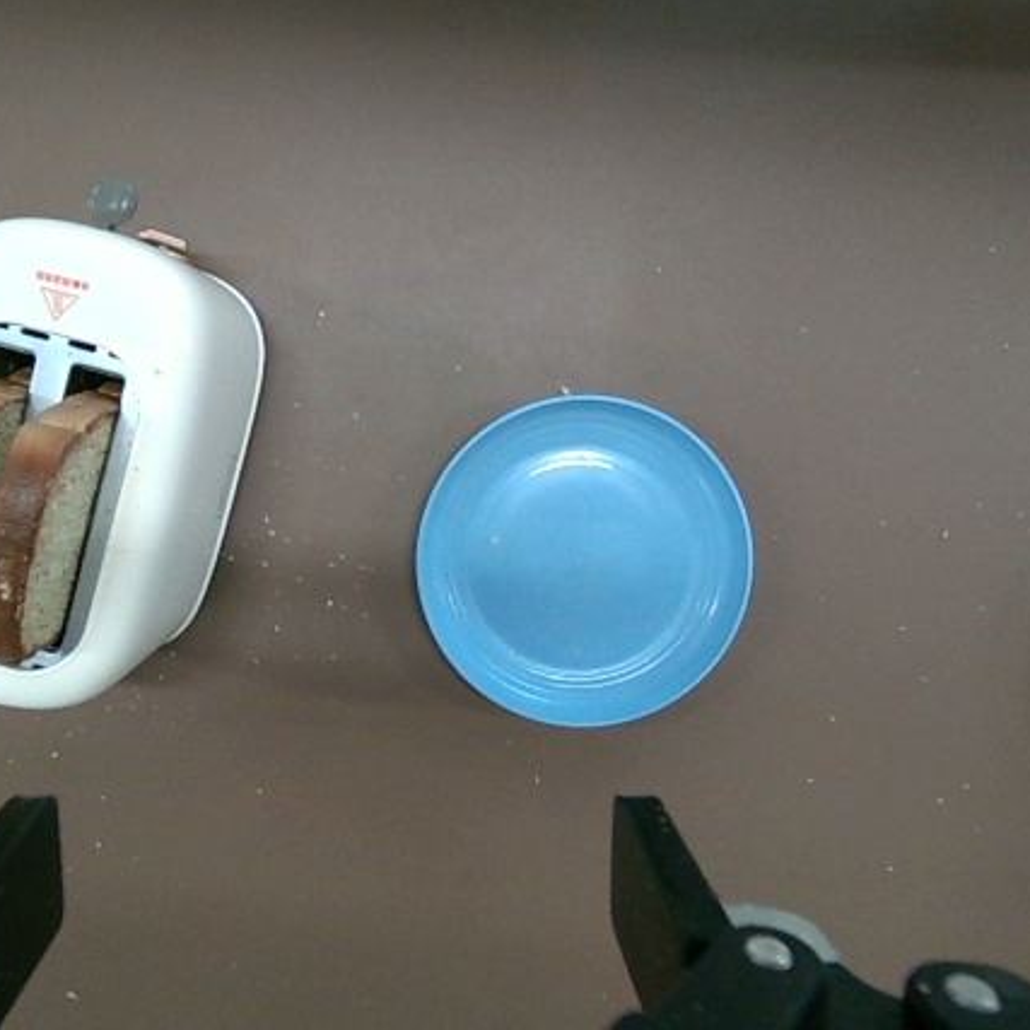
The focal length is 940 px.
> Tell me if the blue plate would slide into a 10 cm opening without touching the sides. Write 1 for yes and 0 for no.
0
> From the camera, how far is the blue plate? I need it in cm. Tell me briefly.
57.0 cm from the camera.
